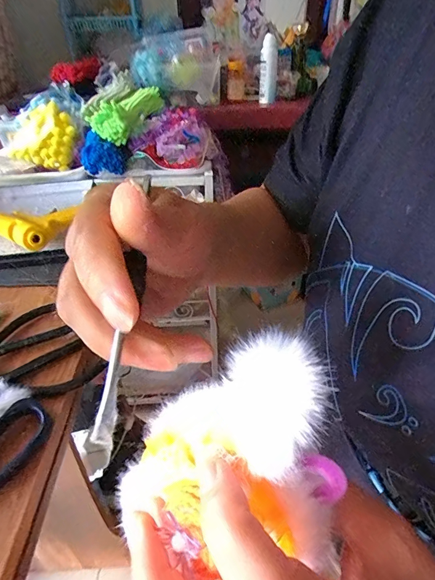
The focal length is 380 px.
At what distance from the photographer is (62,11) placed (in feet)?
4.02

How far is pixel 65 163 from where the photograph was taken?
72.9cm

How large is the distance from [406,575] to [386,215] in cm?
16.9

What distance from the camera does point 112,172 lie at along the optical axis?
694 mm

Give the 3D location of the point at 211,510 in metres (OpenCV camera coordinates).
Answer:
(-0.002, 0.071, 0.121)

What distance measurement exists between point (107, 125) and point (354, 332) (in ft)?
2.05

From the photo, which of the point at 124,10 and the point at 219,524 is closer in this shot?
the point at 219,524

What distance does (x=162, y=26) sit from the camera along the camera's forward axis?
119.6cm

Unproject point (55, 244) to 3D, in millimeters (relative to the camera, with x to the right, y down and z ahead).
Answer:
(-188, -53, 436)

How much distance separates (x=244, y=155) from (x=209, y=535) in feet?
3.48

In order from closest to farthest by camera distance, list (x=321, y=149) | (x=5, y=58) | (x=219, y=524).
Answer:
(x=219, y=524) → (x=321, y=149) → (x=5, y=58)

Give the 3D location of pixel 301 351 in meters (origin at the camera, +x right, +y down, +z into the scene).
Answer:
(0.030, 0.022, 0.136)

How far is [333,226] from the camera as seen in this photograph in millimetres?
252

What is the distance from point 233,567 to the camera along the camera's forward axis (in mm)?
110

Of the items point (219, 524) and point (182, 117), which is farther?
point (182, 117)

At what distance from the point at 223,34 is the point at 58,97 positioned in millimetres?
772

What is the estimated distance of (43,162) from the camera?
2.377 feet

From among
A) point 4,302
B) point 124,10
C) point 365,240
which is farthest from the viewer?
point 124,10

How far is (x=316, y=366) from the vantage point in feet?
0.43

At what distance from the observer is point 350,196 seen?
24.4 cm

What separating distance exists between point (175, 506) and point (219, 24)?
1.48 m

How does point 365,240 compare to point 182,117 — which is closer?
point 365,240

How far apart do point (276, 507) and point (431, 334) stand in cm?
11.6
